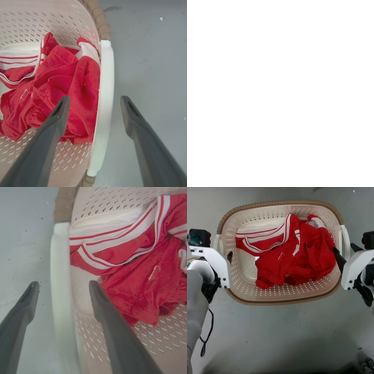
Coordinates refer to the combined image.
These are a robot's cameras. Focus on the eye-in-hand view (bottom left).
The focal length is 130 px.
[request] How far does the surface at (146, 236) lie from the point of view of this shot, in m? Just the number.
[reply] 0.231
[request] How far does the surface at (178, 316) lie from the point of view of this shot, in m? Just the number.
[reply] 0.264
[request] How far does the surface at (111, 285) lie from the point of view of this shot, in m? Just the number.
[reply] 0.235
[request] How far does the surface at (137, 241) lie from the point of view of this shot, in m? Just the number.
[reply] 0.229
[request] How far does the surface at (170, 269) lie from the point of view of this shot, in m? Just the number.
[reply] 0.226
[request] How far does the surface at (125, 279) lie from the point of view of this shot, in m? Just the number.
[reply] 0.230
